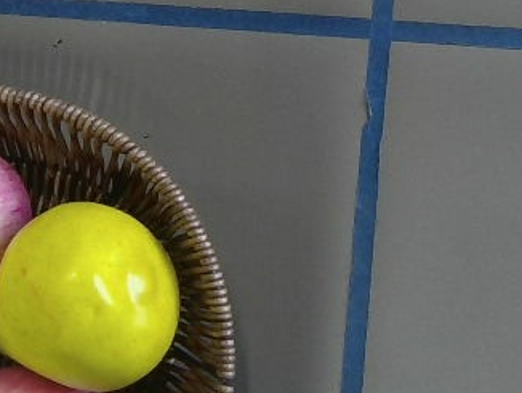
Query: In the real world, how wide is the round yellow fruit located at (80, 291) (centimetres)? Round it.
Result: about 7 centimetres
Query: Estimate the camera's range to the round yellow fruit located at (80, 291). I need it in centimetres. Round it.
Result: about 27 centimetres
